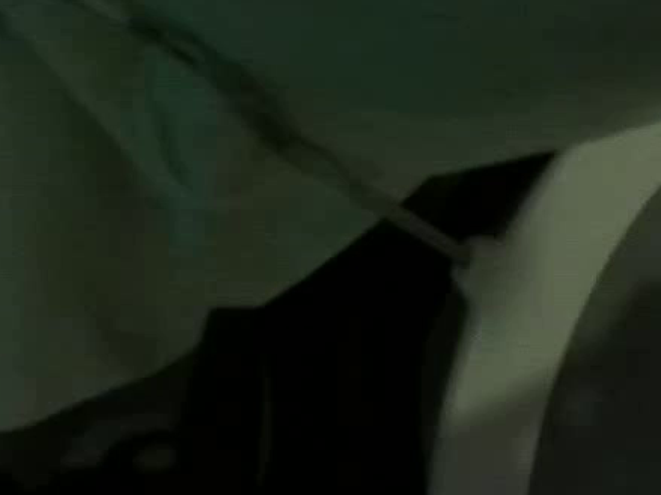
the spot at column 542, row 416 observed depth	194 mm
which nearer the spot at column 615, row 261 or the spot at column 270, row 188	the spot at column 270, row 188
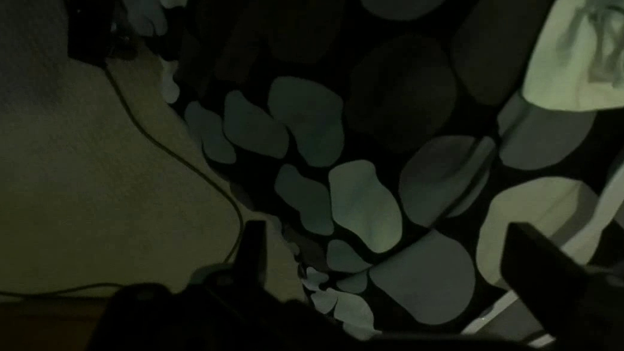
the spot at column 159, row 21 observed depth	410 mm
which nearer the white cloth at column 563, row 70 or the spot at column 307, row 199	the white cloth at column 563, row 70
